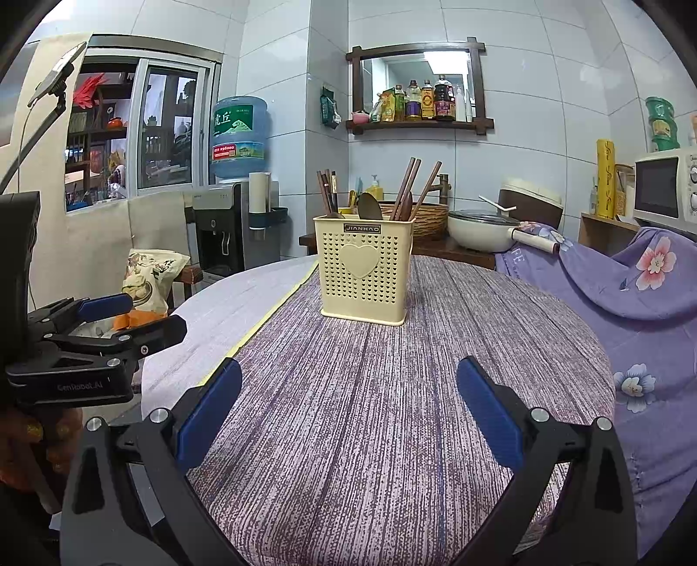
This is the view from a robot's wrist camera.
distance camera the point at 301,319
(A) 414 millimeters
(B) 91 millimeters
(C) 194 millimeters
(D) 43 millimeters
A
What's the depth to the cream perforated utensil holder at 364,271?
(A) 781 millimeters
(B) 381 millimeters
B
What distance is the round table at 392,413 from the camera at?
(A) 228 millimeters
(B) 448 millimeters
A
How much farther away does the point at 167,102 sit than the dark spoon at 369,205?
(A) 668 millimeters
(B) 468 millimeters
B
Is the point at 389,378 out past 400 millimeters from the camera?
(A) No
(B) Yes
A
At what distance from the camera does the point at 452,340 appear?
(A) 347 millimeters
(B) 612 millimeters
A
